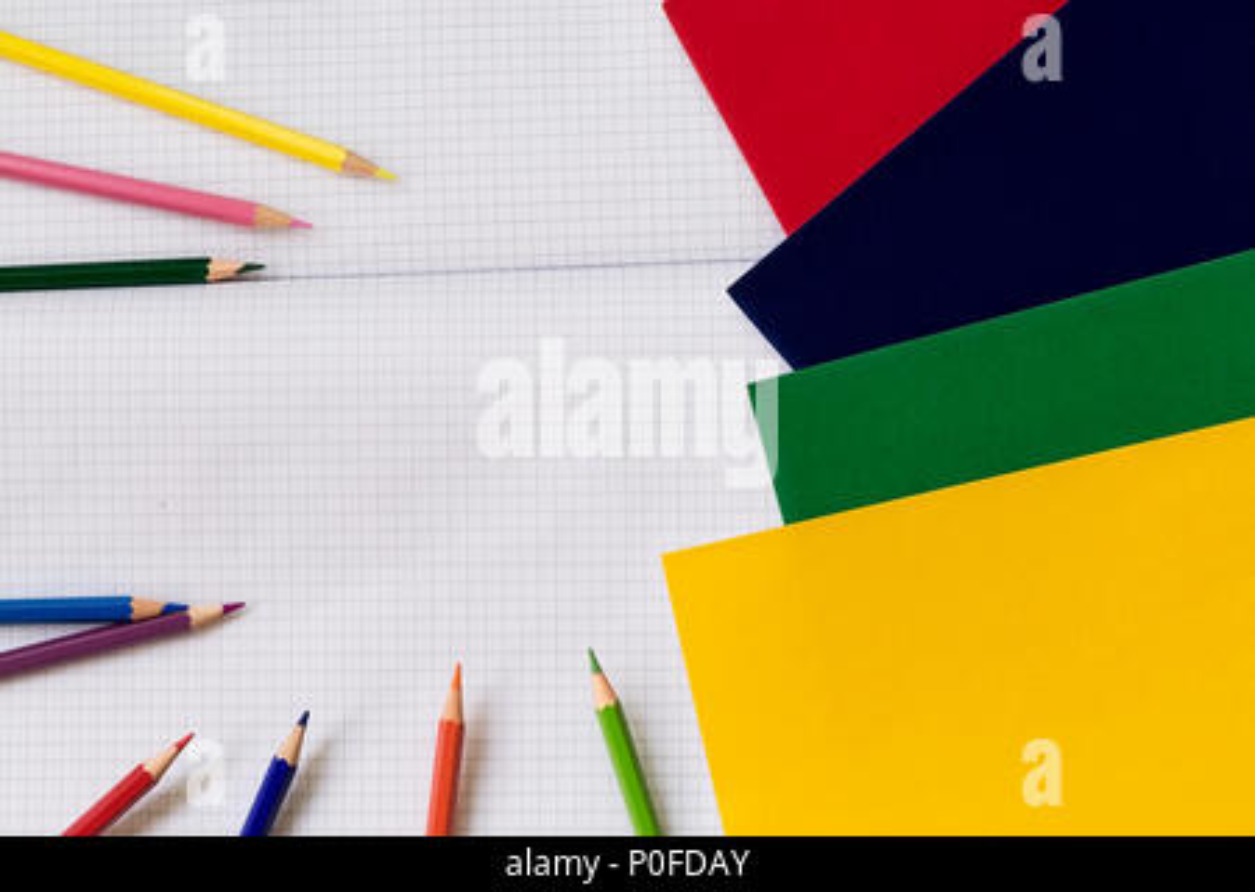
**Could you estimate how far the red pencil located at (447, 762) is from the camera?
[A] 51.4 cm
[B] 546.6 cm
[C] 248.5 cm
[D] 113.0 cm**
[A]

**Please report the distance between the lens and the light green pencil located at (623, 754).
[A] 51.4 cm
[B] 31.8 cm**
[A]

**Estimate the distance between the camera and the blue pencil located at (277, 781).
[A] 13.7 cm
[B] 51.5 cm
[C] 33.1 cm
[D] 21.3 cm**
[B]

**Give your best guess for how wide the red pencil located at (447, 762) is.**
0.7 cm

**What's the actual width across the light green pencil located at (623, 754)?**
0.6 cm

**How wide must the gripper open to fit around the blue pencil located at (277, 781)?**
0.7 cm

**Please determine how far apart the blue pencil located at (277, 781) and the red pencil located at (447, 762) are.
[A] 4.8 cm
[B] 0.8 cm
[C] 1.5 cm
[D] 2.6 cm**
[A]

